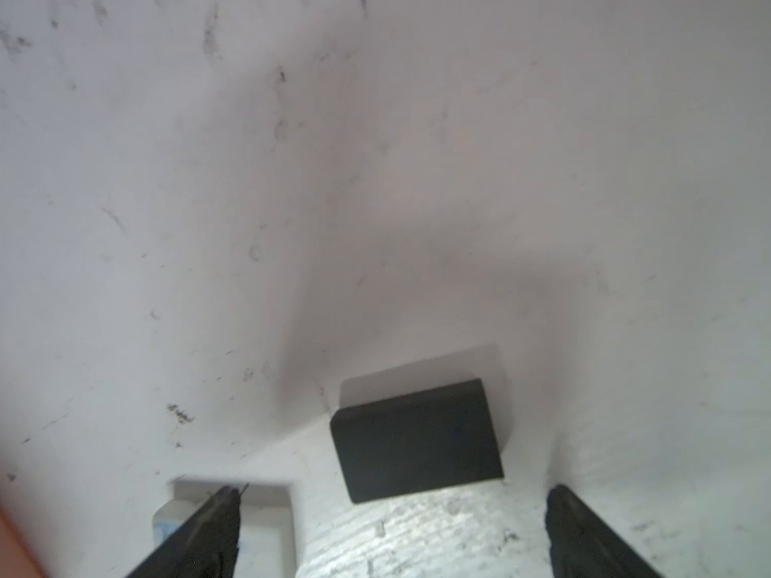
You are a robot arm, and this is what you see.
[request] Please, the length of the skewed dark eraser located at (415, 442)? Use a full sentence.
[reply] The true length of the skewed dark eraser located at (415, 442), not its pixel size, is 4.4 cm.
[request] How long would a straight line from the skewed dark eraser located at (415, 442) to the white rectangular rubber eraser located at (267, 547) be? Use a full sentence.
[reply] distance from the skewed dark eraser located at (415, 442) to the white rectangular rubber eraser located at (267, 547) is roughly 6.6 cm
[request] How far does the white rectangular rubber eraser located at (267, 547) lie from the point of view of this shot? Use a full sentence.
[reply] From where the picture was taken, the white rectangular rubber eraser located at (267, 547) is about 11.6 cm away.
